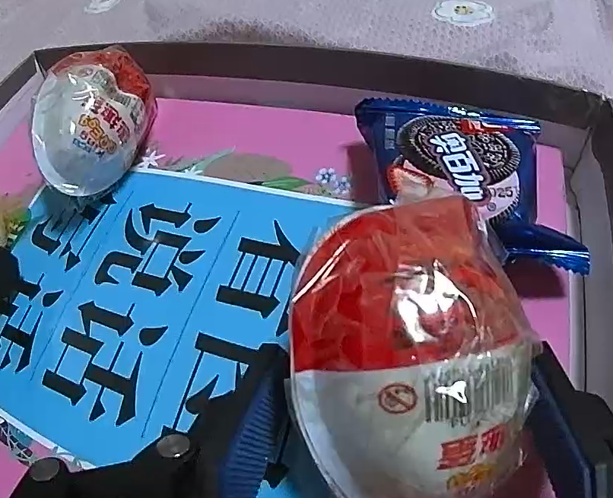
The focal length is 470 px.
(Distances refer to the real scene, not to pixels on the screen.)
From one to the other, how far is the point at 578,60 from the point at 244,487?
0.778 feet

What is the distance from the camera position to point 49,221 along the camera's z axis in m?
0.184

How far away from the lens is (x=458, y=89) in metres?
0.169

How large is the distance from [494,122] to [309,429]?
0.397ft

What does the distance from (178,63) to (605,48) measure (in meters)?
0.227

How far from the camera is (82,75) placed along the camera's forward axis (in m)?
0.160

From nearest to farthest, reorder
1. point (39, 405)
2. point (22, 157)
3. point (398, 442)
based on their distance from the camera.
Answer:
point (398, 442) → point (39, 405) → point (22, 157)

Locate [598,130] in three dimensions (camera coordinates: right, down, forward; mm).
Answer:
(110, -46, 149)

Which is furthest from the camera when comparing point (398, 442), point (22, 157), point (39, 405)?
point (22, 157)

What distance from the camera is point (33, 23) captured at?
322 mm

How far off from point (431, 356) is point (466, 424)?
1.4 cm

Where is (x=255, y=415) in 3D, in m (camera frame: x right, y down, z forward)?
(-0.012, 0.034, 0.092)

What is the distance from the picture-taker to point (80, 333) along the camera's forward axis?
0.484 feet

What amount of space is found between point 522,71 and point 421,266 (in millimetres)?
157

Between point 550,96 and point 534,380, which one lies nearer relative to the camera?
point 534,380

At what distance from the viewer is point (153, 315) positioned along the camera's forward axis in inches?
5.86

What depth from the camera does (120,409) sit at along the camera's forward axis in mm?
130

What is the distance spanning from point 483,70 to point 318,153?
0.073 m

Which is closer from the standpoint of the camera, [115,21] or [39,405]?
[39,405]

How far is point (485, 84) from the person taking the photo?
16.3cm

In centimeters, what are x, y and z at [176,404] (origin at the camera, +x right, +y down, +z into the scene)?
(-4.0, 4.5, 13.0)

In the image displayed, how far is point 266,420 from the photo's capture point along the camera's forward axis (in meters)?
0.098

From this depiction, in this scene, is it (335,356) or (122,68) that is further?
(122,68)
